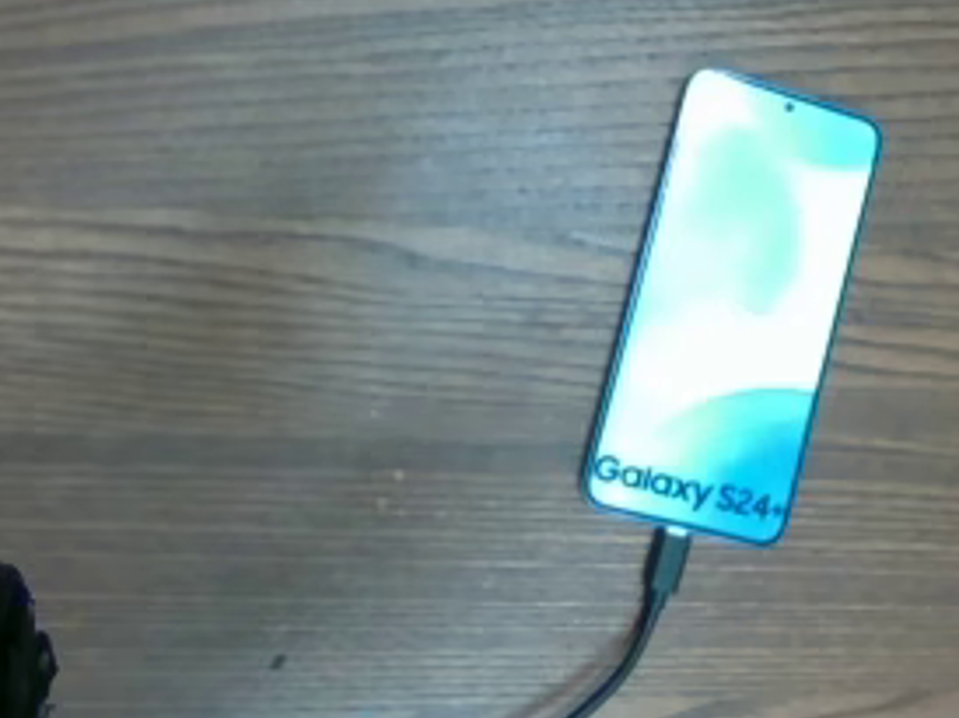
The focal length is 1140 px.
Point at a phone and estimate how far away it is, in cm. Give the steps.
Position in the image: (771, 162)
Edge pixels: (677, 525), (793, 92)
Size in pixels = sqrt((793 - 677)^2 + (525 - 92)^2) = 448 px
Physical size ≈ 15.8 cm
Depth = focal length * physical size / size in pixels = 1140 * 15.8 / 448 = 40.2 cm
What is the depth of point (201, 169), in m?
0.375
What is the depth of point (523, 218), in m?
0.396
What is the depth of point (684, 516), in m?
0.396
